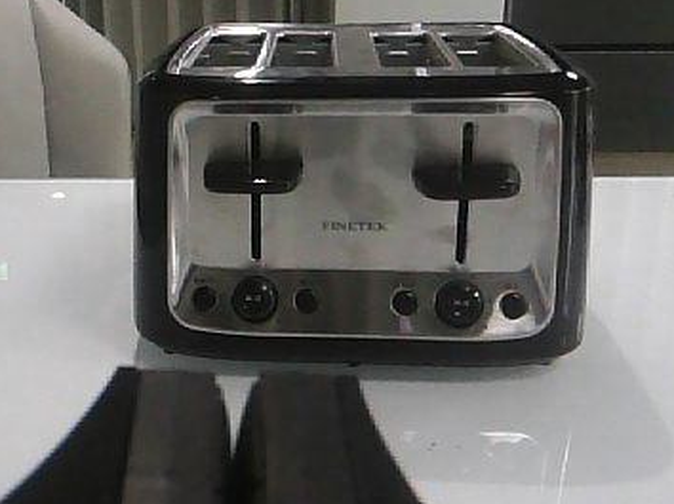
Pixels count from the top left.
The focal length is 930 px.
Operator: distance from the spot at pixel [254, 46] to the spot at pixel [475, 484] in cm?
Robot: 32.3cm
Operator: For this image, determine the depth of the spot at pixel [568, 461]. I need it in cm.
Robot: 47.7cm
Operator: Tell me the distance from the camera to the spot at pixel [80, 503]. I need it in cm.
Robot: 8.5cm
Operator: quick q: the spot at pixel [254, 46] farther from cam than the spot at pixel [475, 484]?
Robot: Yes
